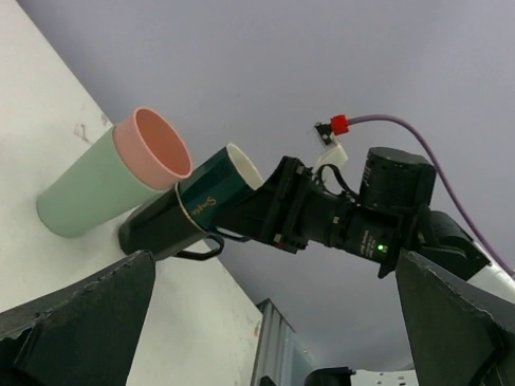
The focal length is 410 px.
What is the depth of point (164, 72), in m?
0.71
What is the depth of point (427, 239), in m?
0.43
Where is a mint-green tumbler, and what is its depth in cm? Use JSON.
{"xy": [85, 199], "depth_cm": 43.1}
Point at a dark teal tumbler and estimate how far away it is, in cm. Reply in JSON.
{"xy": [216, 184], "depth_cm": 49.0}
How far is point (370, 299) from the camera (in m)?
0.85
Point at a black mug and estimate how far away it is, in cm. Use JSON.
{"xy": [159, 233], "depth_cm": 52.3}
